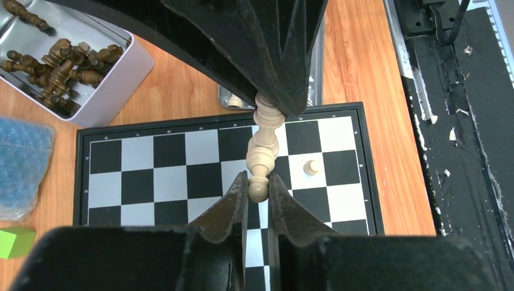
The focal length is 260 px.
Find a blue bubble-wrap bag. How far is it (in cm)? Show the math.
Position in the image: (21, 163)
Edges: (26, 122), (26, 214)
Span in the image = 214 - 122 = 92 px
True span: about 10.1 cm
Depth = focal length * true span / span in the image = 260 * 10.1 / 92 = 28.5 cm
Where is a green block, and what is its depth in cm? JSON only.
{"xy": [15, 241], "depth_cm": 26.8}
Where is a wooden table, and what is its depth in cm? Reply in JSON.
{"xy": [357, 66], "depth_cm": 31.4}
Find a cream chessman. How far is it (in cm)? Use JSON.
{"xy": [264, 142], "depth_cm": 14.0}
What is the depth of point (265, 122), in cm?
12.9
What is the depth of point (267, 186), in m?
0.131
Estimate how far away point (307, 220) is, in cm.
8.3
